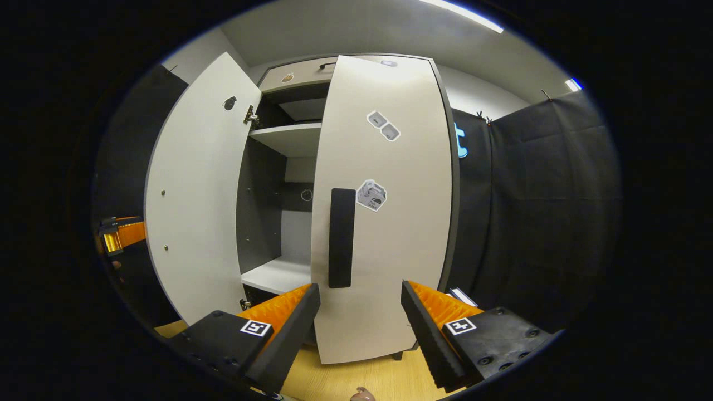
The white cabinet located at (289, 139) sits 45 centimetres from the camera.
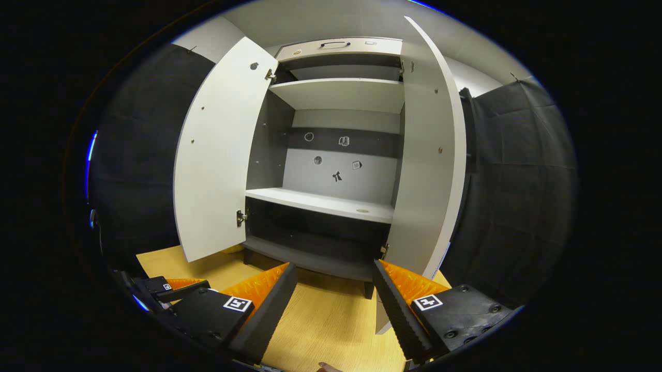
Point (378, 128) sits 63 centimetres from the camera.
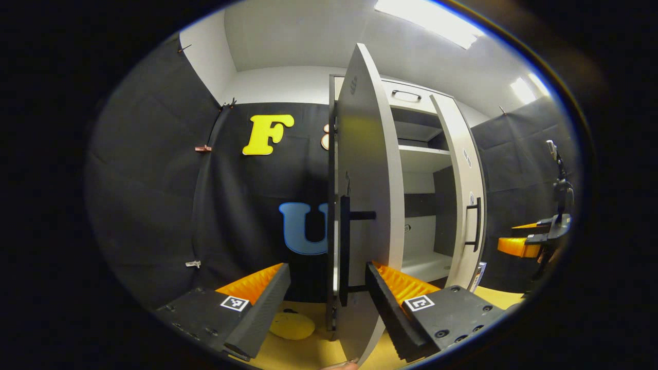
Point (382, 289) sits 9 centimetres from the camera.
